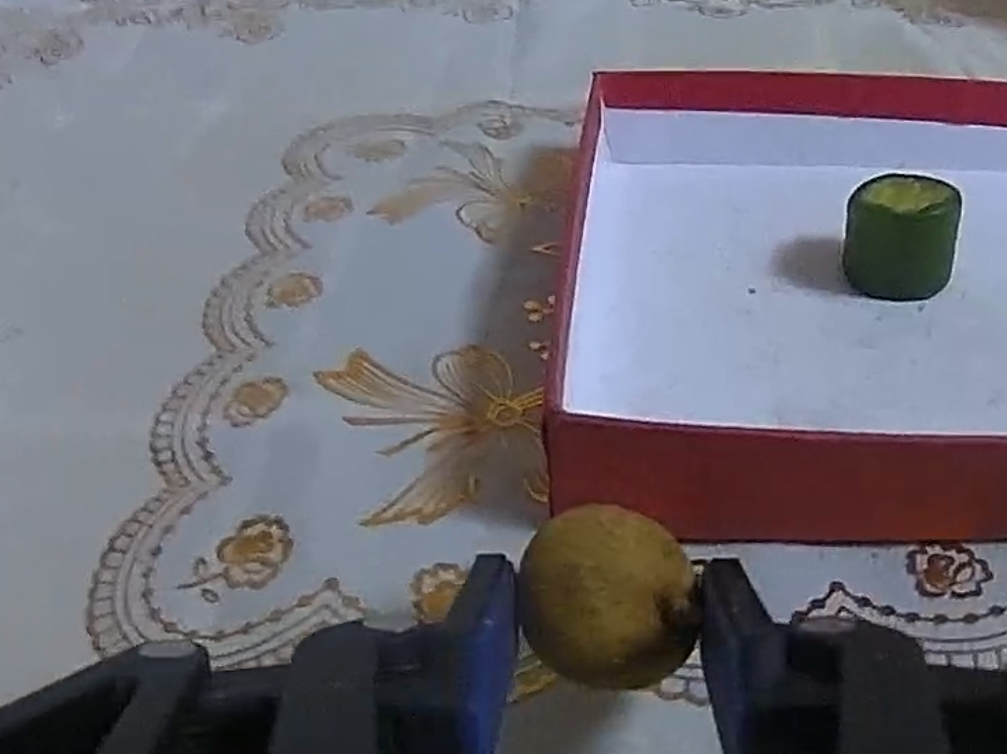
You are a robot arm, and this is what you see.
> To bring the brownish-yellow fruit seen at (608, 613) to the green cylinder, is the motion to the right or to the left in the image?
right
> On screen, relative to the green cylinder, is the brownish-yellow fruit seen at (608, 613) up or down?
down
> The brownish-yellow fruit seen at (608, 613) stays put; to reach it, must the green cylinder move farther from the camera or closer to it?
closer
> Would the green cylinder be narrow enough to fit between fingers spread 2 cm apart?
no
